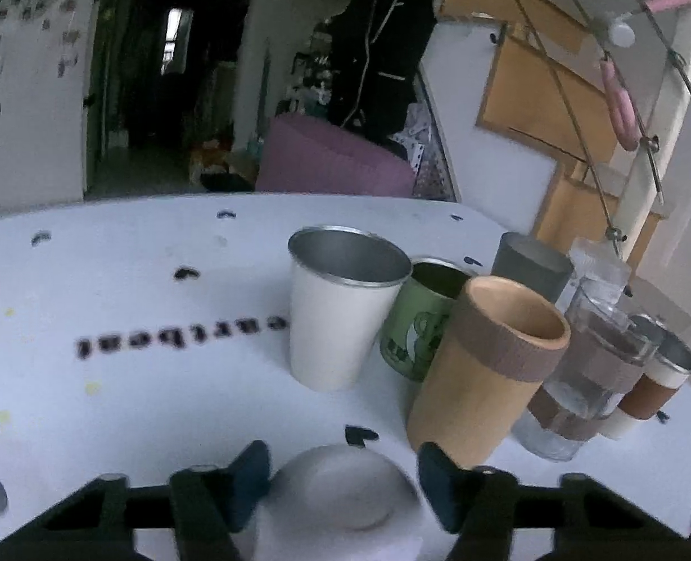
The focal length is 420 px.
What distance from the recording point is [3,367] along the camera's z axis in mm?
244

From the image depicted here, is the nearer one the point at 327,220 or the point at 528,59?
the point at 327,220

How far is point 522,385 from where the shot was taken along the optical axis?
216 mm

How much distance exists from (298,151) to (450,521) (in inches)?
49.42

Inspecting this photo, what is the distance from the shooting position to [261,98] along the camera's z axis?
245.6 centimetres

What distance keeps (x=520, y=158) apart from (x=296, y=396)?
667 millimetres

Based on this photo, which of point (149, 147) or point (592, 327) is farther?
point (149, 147)

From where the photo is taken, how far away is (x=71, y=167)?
223.5 cm

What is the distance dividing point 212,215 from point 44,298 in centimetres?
26.5

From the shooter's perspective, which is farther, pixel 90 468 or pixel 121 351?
pixel 121 351

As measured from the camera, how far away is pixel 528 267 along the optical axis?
33.5cm

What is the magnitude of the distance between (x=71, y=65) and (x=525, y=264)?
2.730 meters

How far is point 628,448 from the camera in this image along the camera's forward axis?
0.312m

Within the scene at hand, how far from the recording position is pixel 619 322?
0.788 feet

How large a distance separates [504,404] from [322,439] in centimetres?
12.1

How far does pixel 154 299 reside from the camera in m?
0.361

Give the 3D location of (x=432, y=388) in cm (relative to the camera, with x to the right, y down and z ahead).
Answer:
(5.4, 6.7, 25.2)

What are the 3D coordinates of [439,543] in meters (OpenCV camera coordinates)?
(0.056, 0.152, 0.207)

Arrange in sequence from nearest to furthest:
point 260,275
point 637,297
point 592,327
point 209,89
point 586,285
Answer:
point 592,327
point 586,285
point 260,275
point 637,297
point 209,89

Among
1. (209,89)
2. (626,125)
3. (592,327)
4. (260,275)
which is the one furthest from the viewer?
(209,89)

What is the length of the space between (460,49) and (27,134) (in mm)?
2518

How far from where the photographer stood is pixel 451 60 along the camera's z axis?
2.860ft

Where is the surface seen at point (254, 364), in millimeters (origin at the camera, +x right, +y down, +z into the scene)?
(-70, 64, 315)
